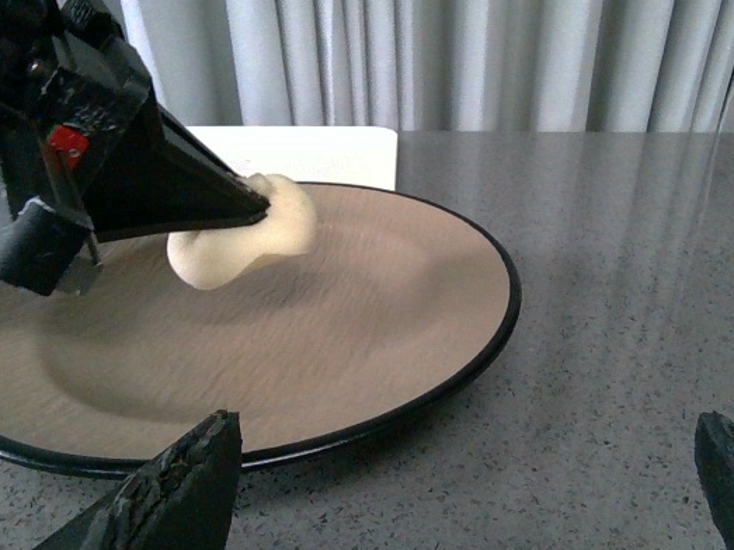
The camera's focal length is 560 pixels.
<question>If I wanted my jaws lined up with the cream-white bun at [207, 260], how far would I slide sideways? No need to be exact.</question>
<answer>It comes to 9 centimetres left.</answer>
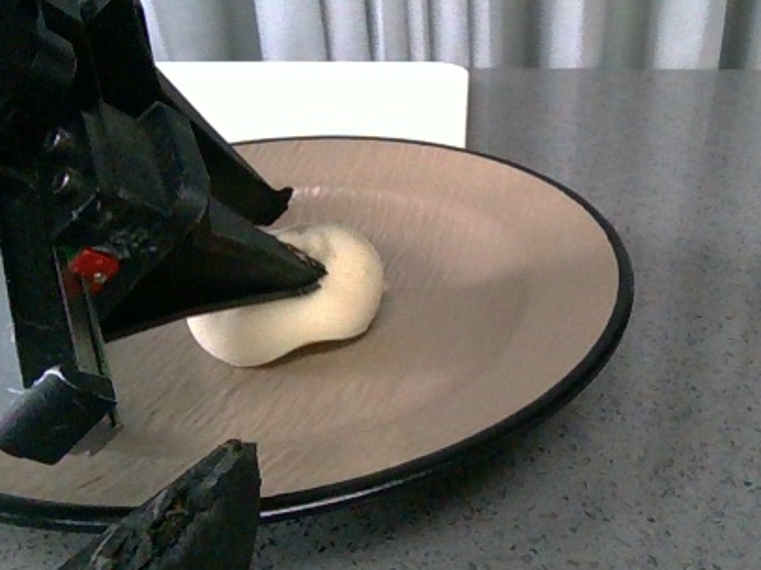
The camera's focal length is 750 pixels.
<question>If I wanted my jaws lined up with the cream-white bun at [247, 335], how far would I slide sideways? No need to be exact.</question>
<answer>It comes to 8 centimetres left.</answer>
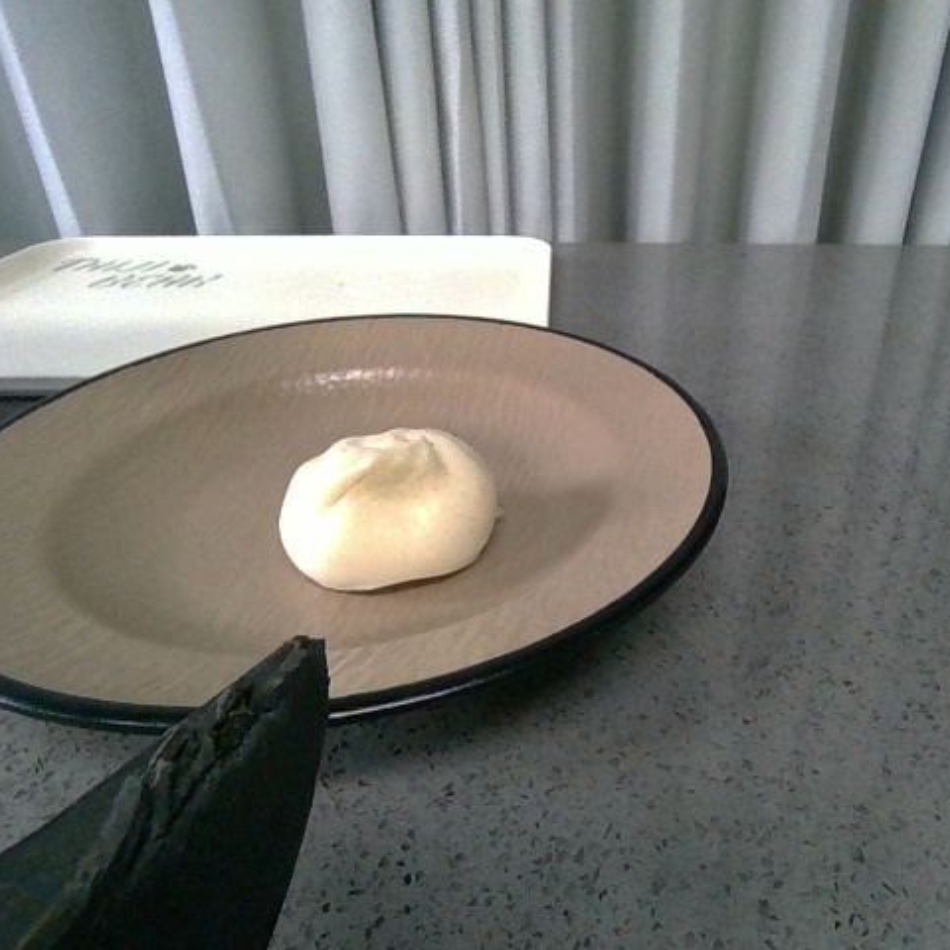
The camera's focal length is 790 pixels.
<question>If I wanted my jaws lined up with the cream-white bun at [394, 505], how far would I slide sideways? No need to be exact.</question>
<answer>It comes to 5 centimetres left.</answer>
